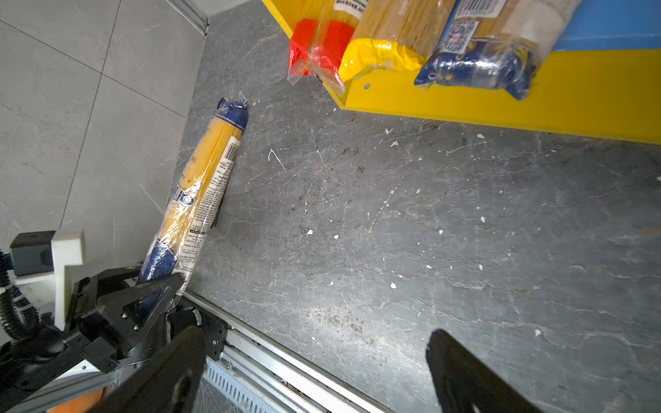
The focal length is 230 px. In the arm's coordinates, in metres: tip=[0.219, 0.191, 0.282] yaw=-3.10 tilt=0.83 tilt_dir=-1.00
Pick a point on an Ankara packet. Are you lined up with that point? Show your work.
Ankara packet: pixel (207, 171)
Going straight down, the gripper lands at: (407, 282)
Error right in the image ≈ -0.189 m
Error up in the image ≈ 0.128 m
Image right, in the arm's axes = (cos(yaw), sin(yaw)) = (cos(-3.10), sin(-3.10)) = (-0.999, -0.042)
Image up, in the arm's axes = (-sin(yaw), cos(yaw)) = (0.042, -0.999)
Move = error right × image right + error up × image up = -0.189 × (-0.999, -0.042) + 0.128 × (0.042, -0.999) = (0.194, -0.120) m
Target = tip + move = (0.219, 0.191) + (0.194, -0.120) = (0.413, 0.071) m
Distance to move = √(0.194² + (-0.120)²) = 0.228 m
Lined up (within 0.02 m)? 0.228 ≥ 0.02, so no
